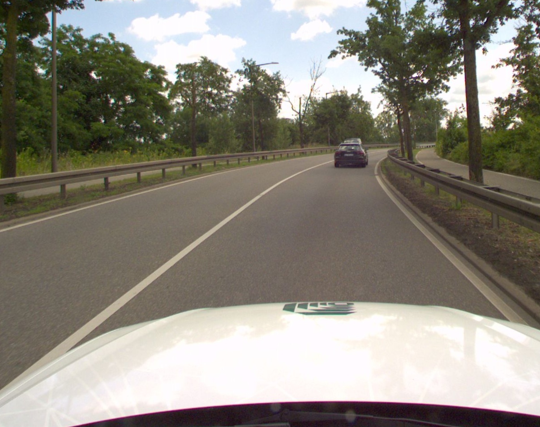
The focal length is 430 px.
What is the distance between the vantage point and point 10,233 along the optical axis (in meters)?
7.87

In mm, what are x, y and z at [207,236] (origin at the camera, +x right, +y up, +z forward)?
(-945, -325, 7156)

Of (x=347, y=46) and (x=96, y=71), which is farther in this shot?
(x=96, y=71)

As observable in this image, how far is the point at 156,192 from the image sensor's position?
1334cm

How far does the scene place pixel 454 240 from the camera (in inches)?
241

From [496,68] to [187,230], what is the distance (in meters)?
16.2

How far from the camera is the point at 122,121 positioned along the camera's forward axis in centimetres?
3687

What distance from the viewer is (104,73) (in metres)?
37.6

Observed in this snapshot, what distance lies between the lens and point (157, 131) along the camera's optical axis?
1559 inches

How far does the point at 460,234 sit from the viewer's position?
6.34 m

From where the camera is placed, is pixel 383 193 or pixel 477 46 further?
pixel 383 193

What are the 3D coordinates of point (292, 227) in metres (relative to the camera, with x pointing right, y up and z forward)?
(0.41, -0.23, 7.70)

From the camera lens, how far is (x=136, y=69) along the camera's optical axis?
3573 centimetres

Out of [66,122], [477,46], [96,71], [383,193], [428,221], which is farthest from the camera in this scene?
[96,71]

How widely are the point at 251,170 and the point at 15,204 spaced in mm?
13092

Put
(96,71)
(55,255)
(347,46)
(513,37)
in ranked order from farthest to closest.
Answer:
(96,71) > (347,46) > (513,37) > (55,255)

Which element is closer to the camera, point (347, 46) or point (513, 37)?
point (513, 37)

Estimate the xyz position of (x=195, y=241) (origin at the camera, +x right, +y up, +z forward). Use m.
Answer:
(-1.08, -0.39, 6.81)

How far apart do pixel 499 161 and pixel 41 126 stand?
1063 inches

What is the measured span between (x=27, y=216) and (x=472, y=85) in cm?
956

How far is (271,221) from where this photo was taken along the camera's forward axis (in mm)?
8276

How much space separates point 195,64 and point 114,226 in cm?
5538

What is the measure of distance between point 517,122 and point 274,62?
89.0 feet
